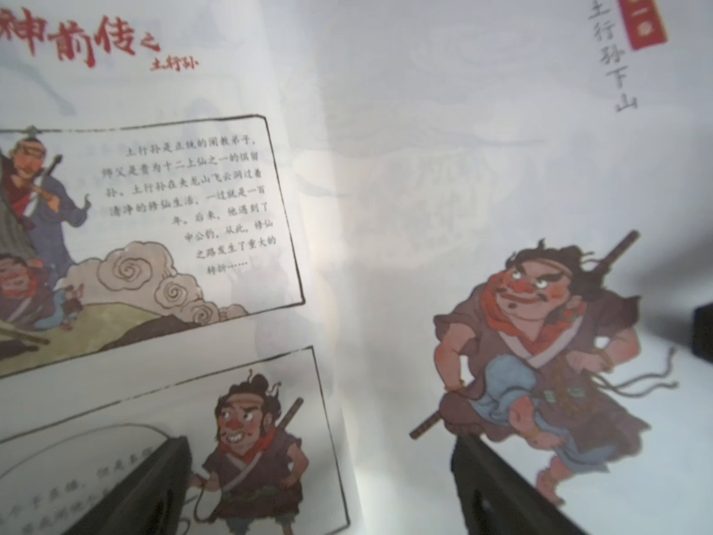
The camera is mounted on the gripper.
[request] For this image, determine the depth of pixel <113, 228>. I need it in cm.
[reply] Maybe 8.7 centimeters.
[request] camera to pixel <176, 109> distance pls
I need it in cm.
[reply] About 10.0 centimeters.
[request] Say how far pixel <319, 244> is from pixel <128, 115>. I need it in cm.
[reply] ~7.9 centimeters
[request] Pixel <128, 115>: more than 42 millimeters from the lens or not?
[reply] yes
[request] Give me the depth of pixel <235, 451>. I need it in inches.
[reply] Roughly 4.0 inches from the viewpoint.
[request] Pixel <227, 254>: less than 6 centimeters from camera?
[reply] no
